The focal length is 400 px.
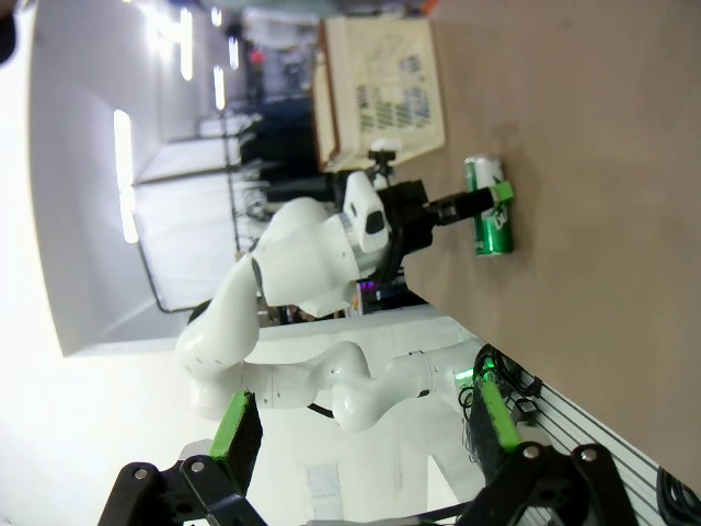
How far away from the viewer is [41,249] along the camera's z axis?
1547 millimetres

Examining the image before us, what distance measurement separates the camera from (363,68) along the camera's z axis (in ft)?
2.045

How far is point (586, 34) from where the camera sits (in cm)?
28.2

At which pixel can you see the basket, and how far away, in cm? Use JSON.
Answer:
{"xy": [383, 83], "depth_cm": 63.8}

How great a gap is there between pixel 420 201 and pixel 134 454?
181.9cm

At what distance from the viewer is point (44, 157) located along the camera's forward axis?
165.8 centimetres

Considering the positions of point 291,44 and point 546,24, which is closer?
point 546,24

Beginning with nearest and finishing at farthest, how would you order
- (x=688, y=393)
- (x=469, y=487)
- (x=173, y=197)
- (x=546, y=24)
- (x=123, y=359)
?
(x=688, y=393) → (x=546, y=24) → (x=469, y=487) → (x=123, y=359) → (x=173, y=197)

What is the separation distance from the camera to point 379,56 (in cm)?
62.4

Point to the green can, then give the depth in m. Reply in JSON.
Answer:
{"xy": [490, 221], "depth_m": 0.492}

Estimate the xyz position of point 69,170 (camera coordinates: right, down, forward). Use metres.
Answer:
(-1.726, -0.620, 1.934)

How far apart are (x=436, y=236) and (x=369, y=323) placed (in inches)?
37.18

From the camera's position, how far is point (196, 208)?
83.72 inches

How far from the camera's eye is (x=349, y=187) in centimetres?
47.4

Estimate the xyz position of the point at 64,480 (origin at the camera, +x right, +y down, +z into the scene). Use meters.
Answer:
(-1.621, 1.159, 1.591)

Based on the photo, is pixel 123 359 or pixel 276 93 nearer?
pixel 123 359

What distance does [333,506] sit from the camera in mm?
1606

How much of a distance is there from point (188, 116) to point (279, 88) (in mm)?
642

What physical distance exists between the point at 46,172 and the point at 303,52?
1787mm
